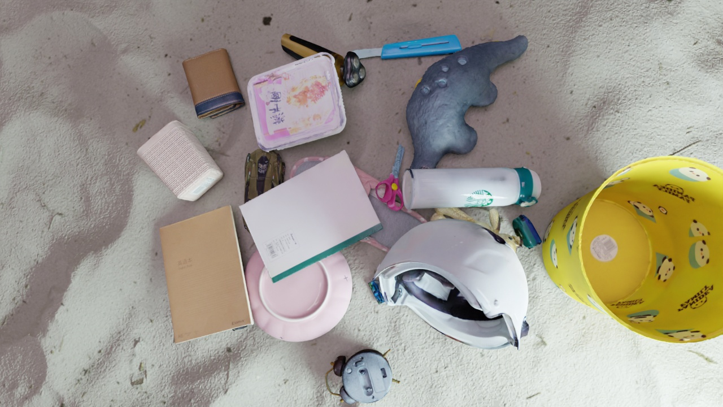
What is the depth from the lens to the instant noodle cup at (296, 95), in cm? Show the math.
Edge pixels: (251, 113), (341, 90)
True span across the line of sight ~ 16.1 cm
Apparent span = sqrt((341 - 251)**2 + (113 - 90)**2) = 93 px
Focal length ~ 520 px
Distance = focal length * true span / apparent span = 520 * 16.1 / 93 = 90.0 cm
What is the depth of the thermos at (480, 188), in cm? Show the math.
Edge pixels: (401, 189), (541, 186)
True span across the line of sight ~ 23.2 cm
Apparent span = sqrt((541 - 401)**2 + (189 - 186)**2) = 140 px
Distance = focal length * true span / apparent span = 520 * 23.2 / 140 = 86.2 cm
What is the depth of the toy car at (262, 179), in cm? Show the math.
Edge pixels: (256, 149), (256, 197)
True span across the line of sight ~ 8.4 cm
Apparent span = 197 - 149 = 48 px
Distance = focal length * true span / apparent span = 520 * 8.4 / 48 = 91.0 cm
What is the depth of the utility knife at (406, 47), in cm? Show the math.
Edge pixels: (357, 56), (459, 43)
True span across the line of sight ~ 18.6 cm
Apparent span = sqrt((459 - 357)**2 + (56 - 43)**2) = 103 px
Distance = focal length * true span / apparent span = 520 * 18.6 / 103 = 93.9 cm
